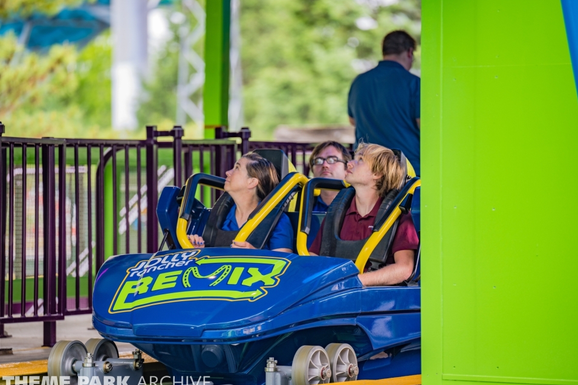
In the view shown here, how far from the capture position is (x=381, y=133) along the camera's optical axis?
13.4 metres

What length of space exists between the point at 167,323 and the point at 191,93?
1850 inches

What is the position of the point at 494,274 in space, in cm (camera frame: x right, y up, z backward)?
(74, -30, -652)

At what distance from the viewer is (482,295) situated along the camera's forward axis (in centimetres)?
654

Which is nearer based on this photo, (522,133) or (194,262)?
(522,133)

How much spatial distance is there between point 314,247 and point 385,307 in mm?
942

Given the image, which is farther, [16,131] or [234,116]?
[234,116]

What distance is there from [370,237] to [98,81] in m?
47.2

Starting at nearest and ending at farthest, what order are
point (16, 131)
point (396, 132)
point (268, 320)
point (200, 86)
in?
point (268, 320) → point (396, 132) → point (16, 131) → point (200, 86)

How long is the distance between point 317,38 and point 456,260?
5254 cm

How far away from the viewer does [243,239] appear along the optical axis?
31.3ft

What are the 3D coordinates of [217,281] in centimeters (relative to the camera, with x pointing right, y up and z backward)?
(-33, -41, -816)

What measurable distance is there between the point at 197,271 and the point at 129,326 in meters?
0.48

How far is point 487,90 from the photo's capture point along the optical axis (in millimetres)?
6619

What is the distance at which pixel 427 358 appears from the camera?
663 cm

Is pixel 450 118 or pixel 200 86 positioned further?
pixel 200 86

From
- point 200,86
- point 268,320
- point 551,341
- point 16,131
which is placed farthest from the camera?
point 200,86

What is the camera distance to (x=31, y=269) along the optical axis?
11988mm

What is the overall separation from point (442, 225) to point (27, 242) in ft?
19.7

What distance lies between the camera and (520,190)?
6.50 metres

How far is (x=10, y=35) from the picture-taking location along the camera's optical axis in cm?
4747

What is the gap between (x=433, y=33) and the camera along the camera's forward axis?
668 cm

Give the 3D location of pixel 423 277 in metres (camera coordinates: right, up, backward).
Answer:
(0.50, -0.32, -6.74)
